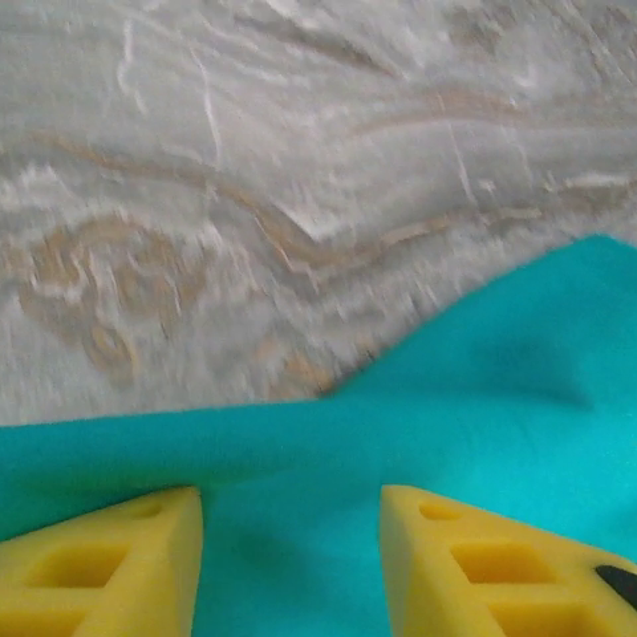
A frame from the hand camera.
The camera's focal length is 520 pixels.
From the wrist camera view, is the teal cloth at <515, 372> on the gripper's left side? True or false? false
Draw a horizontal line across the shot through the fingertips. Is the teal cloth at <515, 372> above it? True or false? True.
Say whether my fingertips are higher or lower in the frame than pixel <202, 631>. In the frame, the fingertips appear higher than pixel <202, 631>.
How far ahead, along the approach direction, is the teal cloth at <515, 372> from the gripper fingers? 7.4 centimeters from the fingertips.
